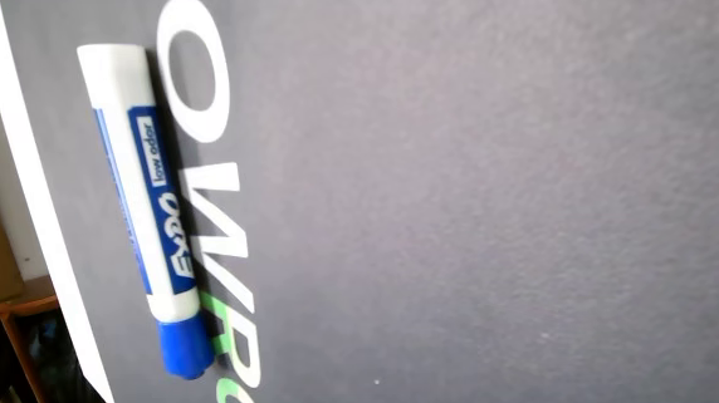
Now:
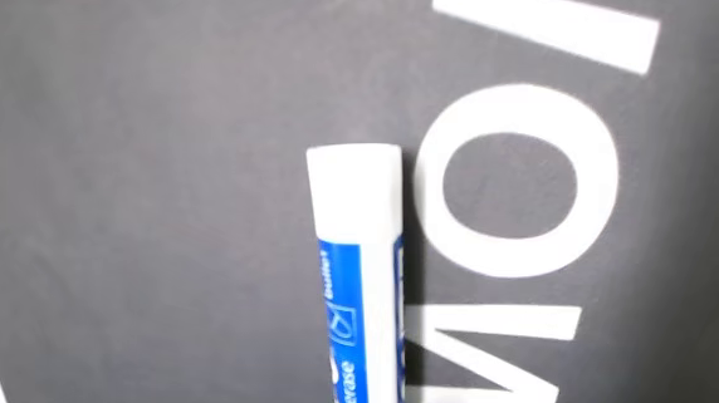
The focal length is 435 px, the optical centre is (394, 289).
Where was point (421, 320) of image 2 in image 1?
[186, 182]
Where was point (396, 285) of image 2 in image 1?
[139, 143]
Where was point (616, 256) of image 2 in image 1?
[240, 120]
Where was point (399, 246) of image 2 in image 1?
[139, 115]
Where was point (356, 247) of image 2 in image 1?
[101, 111]
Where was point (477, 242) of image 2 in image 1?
[190, 117]
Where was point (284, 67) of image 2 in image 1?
[110, 7]
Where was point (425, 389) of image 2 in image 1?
[200, 239]
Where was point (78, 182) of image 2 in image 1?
[68, 97]
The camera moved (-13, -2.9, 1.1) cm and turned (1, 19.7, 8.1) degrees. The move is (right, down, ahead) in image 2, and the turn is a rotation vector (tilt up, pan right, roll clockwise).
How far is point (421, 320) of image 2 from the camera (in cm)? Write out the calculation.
In image 1: (186, 182)
Lens distortion: small
With the camera's turn undone = (186, 182) rotated by (-1, -19.7, -8.1) degrees = (-61, 212)
Disparity in x = -61 - 421 = -482 px
Pixels from centre = -61 - 394 = -455 px
Depth = (focal length * move right - pixels from centre * move ahead) / disparity = (435 * (-13) - (-455) * 1.1) / (-482) = (-5655 - (-500.5)) / (-482) = -5154.5 / (-482) = 10.7 cm
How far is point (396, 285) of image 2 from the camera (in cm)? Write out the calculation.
In image 1: (139, 143)
Lens distortion: small
With the camera's turn undone = (139, 143) rotated by (-1, -19.7, -8.1) degrees = (-151, 165)
Disparity in x = -151 - 396 = -547 px
Pixels from centre = -151 - 394 = -545 px
Depth = (focal length * move right - pixels from centre * move ahead) / disparity = (435 * (-13) - (-545) * 1.1) / (-547) = (-5655 - (-599.5)) / (-547) = -5055.5 / (-547) = 9.2 cm
